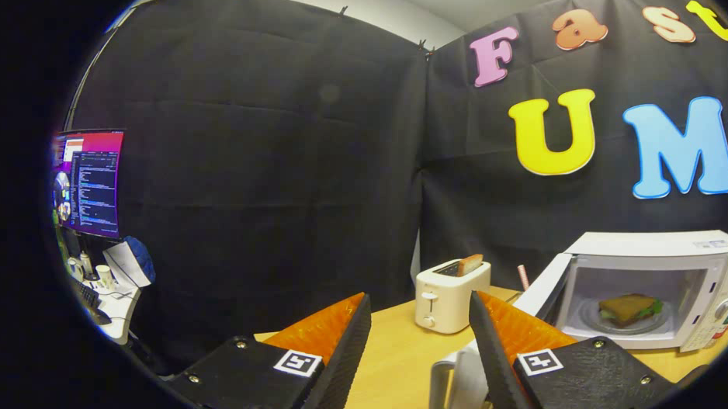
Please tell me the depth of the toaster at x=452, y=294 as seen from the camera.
About 462 millimetres
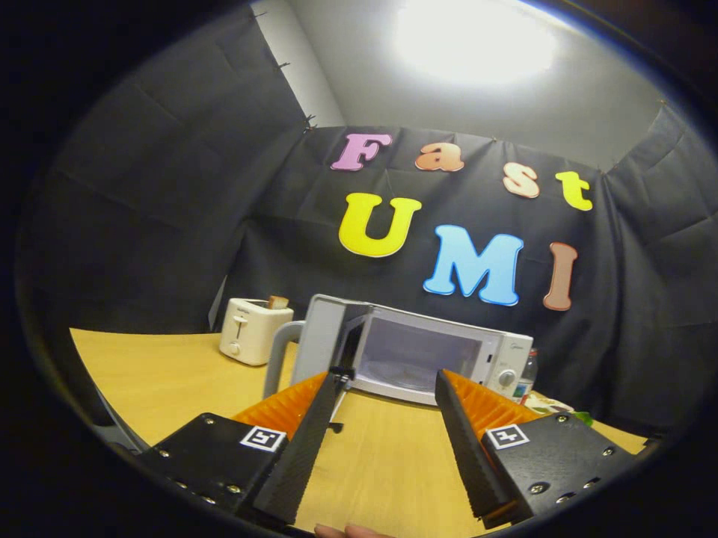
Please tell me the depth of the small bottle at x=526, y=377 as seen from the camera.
About 395 millimetres
